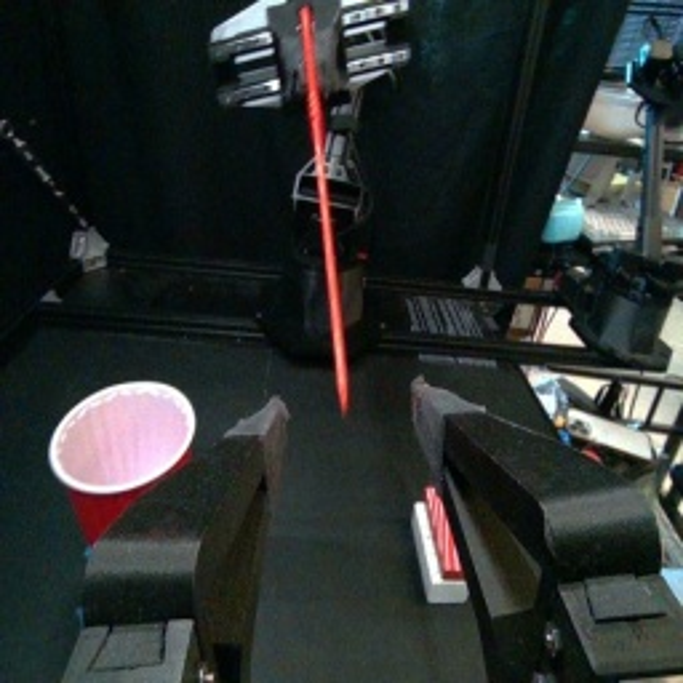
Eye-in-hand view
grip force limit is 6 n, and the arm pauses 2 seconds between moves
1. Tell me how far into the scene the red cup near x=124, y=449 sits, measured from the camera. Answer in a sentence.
In this image, the depth of the red cup near x=124, y=449 is roughly 377 mm.
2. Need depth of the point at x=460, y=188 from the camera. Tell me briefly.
The scene depth at the point at x=460, y=188 is 689 mm.
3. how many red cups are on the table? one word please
one
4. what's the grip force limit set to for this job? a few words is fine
6 n
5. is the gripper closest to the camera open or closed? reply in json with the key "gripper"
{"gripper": "open"}
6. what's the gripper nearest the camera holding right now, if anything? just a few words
nothing, it's empty
